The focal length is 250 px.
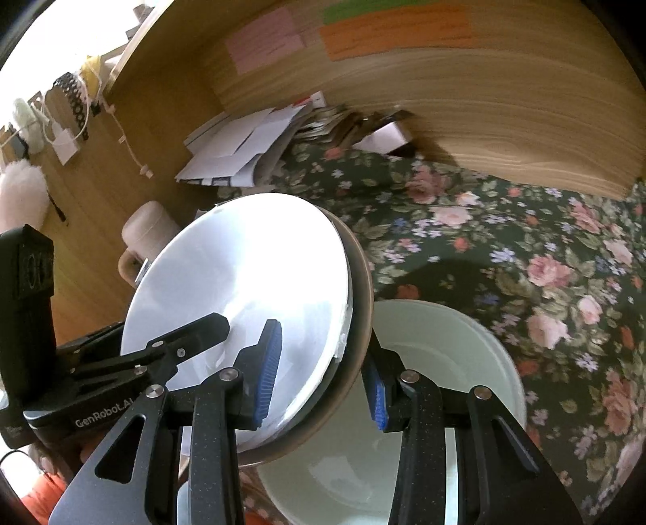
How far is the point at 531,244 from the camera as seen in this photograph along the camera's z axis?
206 millimetres

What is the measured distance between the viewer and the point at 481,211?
26.8 cm

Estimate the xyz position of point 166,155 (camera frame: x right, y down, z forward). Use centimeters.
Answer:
(-26.1, -19.5, 34.4)

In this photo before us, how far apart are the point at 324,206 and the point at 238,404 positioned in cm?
32.2

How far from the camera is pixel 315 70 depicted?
295 millimetres

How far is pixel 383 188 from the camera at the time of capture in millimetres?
306

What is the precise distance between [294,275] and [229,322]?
57 millimetres

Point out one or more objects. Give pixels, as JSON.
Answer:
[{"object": "pale bowl", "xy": [444, 384]}]

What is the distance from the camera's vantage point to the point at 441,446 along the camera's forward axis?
0.151 feet

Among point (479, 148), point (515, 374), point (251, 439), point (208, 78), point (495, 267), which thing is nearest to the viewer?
point (251, 439)

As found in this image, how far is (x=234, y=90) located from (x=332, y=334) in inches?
19.42

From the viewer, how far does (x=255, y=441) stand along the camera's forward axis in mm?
70

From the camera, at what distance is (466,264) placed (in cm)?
22.5

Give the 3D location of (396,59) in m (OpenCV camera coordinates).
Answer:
(0.106, -0.279, 0.234)

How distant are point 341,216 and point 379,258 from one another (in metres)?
0.10

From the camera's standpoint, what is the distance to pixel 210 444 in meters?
0.05

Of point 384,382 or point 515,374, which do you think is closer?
point 384,382

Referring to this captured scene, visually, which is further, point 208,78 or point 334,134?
point 208,78
